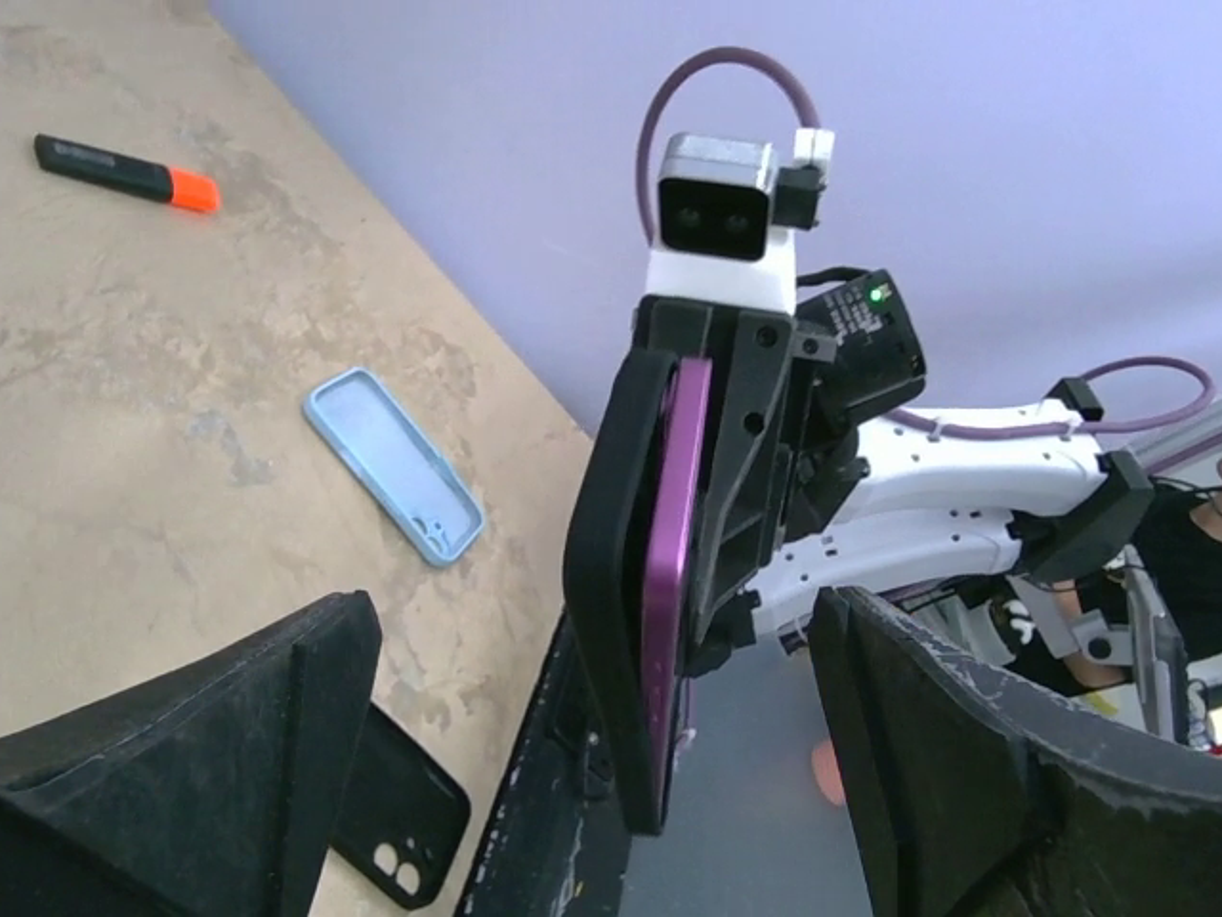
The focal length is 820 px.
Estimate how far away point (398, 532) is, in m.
0.567
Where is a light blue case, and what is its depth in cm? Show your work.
Position in the image: (356, 411)
Edge pixels: (328, 383), (466, 546)
Size in the image = sqrt((466 - 328)^2 + (546 - 383)^2) = 214 px
Actual size: about 15.3 cm
Depth = focal length * actual size / size in the image = 820 * 15.3 / 214 = 58.6 cm
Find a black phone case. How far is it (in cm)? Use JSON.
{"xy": [405, 803], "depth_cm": 46.1}
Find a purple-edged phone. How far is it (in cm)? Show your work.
Position in the image: (686, 392)
Edge pixels: (650, 737), (689, 358)
Size in the image = sqrt((689 - 650)^2 + (737 - 358)^2) = 381 px
Actual size: about 9.1 cm
Depth = focal length * actual size / size in the image = 820 * 9.1 / 381 = 19.6 cm
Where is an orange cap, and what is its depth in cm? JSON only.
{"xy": [191, 186], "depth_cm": 55.0}
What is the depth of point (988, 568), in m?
0.559
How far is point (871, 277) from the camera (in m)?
0.378
